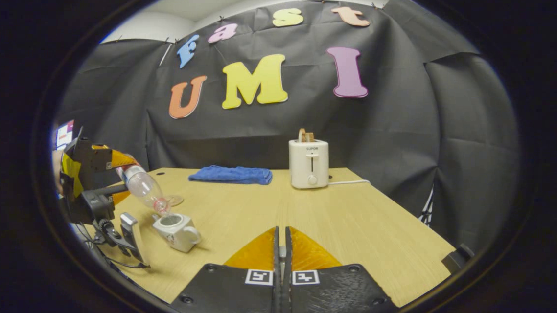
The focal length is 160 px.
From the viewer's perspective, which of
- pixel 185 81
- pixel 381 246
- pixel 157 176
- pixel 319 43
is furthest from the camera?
pixel 185 81

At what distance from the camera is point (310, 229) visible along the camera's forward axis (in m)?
0.26

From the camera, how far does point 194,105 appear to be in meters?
0.80

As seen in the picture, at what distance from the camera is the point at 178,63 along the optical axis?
2.706 feet

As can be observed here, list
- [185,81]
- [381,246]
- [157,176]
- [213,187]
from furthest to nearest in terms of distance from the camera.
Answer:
[185,81], [157,176], [213,187], [381,246]

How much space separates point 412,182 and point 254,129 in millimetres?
806

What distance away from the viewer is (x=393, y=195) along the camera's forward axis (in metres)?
0.57

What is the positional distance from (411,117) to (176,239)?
2.917 ft

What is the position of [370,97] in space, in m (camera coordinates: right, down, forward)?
(0.401, -0.299, 0.560)

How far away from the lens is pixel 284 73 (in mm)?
652

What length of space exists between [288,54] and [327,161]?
63.7 centimetres

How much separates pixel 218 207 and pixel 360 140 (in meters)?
0.63

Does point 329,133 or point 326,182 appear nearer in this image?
point 326,182

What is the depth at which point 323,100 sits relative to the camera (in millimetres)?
623

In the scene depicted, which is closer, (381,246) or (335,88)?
(381,246)

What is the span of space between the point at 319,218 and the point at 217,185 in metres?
0.41

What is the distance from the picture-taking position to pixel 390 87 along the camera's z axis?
0.51 m

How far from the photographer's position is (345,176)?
587 millimetres

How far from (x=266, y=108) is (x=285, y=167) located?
332mm

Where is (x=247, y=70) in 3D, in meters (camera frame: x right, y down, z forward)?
(-0.168, -0.515, 0.702)

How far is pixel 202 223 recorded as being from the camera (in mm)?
287

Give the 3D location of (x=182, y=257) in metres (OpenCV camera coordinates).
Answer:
(-0.158, 0.182, 0.165)
